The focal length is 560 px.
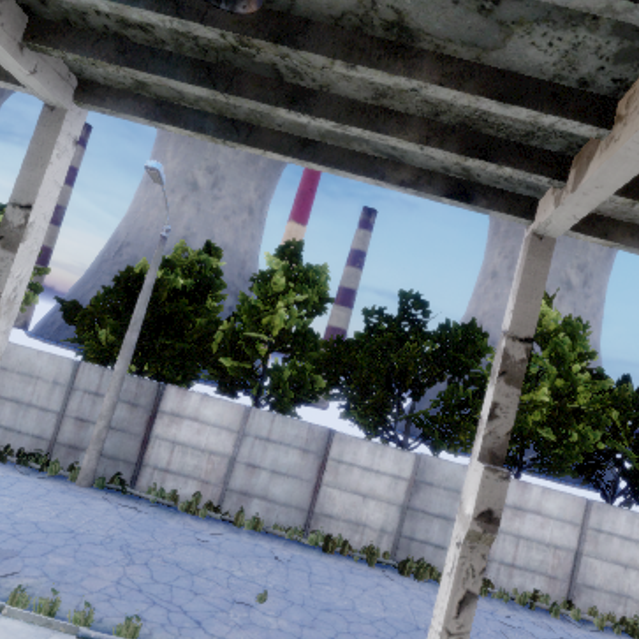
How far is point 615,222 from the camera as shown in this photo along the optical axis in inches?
249

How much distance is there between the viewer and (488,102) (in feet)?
15.1

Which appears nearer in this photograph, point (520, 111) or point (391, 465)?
point (520, 111)

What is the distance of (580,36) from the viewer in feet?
13.0

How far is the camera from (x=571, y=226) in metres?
5.89

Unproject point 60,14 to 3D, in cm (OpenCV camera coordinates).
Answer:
(-253, -303, 590)

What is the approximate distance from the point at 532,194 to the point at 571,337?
18793mm

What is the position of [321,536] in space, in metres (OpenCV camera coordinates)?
(0.16, 7.13, 18.60)

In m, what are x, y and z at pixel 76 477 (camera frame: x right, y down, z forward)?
(-7.76, 5.15, 19.18)

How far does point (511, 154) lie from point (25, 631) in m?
10.6

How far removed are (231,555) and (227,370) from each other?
7969mm

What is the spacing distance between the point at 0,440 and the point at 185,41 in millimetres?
18746

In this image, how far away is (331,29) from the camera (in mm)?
4734

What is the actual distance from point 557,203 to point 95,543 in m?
13.6

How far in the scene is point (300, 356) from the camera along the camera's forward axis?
23.7 m

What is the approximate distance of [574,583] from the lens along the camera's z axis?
1804 cm

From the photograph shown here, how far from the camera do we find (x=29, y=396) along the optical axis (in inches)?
802

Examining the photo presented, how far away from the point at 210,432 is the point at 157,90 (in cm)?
1463

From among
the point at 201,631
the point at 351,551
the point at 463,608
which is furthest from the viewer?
the point at 351,551

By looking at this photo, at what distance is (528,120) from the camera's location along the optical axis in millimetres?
4642

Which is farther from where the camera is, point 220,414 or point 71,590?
point 220,414

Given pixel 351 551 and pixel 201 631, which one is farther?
pixel 351 551

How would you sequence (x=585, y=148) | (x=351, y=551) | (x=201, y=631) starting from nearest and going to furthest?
(x=585, y=148), (x=201, y=631), (x=351, y=551)
